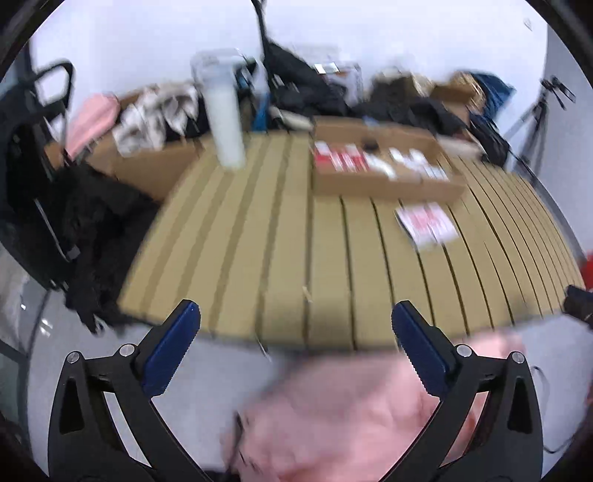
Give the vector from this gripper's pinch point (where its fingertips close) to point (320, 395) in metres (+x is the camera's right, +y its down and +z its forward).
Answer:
(0.029, 0.140, 0.078)

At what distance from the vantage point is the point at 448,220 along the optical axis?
13.71 inches

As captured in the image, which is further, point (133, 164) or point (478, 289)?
point (133, 164)

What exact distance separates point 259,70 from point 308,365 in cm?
109.7

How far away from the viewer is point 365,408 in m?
0.186

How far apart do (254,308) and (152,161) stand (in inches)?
23.55

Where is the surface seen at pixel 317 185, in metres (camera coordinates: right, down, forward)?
(0.039, -0.087, 0.380)

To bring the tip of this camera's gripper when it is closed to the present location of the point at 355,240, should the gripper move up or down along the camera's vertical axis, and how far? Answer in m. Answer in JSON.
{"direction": "up", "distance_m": 0.030}

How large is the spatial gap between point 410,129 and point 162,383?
74.4 centimetres

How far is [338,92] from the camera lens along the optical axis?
0.847 m

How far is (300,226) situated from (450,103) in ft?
2.517

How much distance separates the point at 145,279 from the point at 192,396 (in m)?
0.571

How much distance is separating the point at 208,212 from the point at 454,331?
1.467 feet

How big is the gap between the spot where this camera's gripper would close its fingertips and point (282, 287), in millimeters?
171

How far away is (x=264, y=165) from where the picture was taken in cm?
48.5

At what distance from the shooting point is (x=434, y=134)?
543mm

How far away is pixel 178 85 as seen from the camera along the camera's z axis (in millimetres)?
577

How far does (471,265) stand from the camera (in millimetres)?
304

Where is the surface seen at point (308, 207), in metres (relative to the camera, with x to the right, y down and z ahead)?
(0.025, -0.052, 0.395)

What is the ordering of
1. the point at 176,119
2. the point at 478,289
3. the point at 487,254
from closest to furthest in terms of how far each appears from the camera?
the point at 478,289, the point at 487,254, the point at 176,119

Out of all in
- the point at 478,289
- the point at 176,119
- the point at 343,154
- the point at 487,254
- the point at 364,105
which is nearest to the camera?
the point at 478,289

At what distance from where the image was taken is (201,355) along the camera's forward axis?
0.690 metres

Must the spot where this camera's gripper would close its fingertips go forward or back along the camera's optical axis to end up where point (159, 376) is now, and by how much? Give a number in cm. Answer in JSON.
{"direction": "back", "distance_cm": 7.0}

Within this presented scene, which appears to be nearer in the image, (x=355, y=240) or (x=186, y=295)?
(x=186, y=295)

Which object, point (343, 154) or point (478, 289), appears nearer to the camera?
point (478, 289)

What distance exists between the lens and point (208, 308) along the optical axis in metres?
0.278

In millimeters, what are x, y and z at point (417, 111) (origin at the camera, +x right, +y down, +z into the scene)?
(368, -374, 532)
